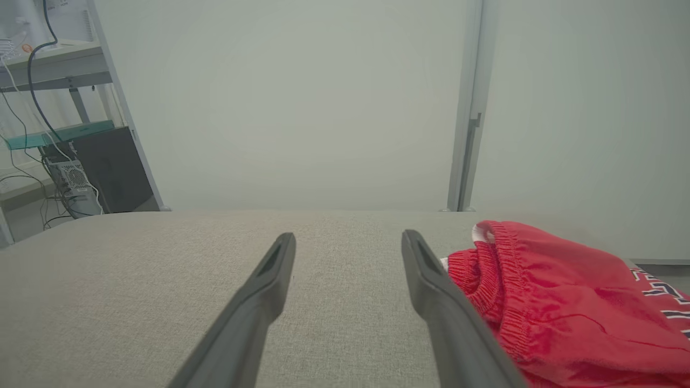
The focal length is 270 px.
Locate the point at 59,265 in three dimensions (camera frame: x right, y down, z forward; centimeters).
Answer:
(-44.5, 8.1, 39.6)

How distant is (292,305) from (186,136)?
2.532 feet

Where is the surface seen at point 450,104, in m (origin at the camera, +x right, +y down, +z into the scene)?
(0.274, -0.287, 0.690)

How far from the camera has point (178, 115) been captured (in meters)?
0.791

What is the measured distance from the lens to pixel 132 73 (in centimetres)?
75.1

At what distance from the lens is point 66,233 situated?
0.509 meters

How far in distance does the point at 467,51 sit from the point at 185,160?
2.859 feet

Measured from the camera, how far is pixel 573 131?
2.183ft

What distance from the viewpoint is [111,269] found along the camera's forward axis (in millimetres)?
372

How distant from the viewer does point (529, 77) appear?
639mm

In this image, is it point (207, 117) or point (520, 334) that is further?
point (207, 117)

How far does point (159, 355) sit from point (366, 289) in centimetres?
20.7

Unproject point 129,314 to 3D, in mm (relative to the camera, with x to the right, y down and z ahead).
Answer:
(-238, 111, 286)

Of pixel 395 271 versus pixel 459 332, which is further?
pixel 395 271

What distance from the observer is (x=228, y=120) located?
78.2cm

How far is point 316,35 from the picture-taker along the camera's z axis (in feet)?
2.184

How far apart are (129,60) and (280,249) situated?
977 millimetres

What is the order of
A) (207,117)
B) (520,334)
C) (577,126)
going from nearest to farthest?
(520,334) → (577,126) → (207,117)

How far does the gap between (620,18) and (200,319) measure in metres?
0.995

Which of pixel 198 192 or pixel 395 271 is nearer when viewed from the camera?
pixel 395 271

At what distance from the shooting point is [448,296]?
77 mm

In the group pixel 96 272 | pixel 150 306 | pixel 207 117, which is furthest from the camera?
pixel 207 117

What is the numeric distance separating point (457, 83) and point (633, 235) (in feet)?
2.264
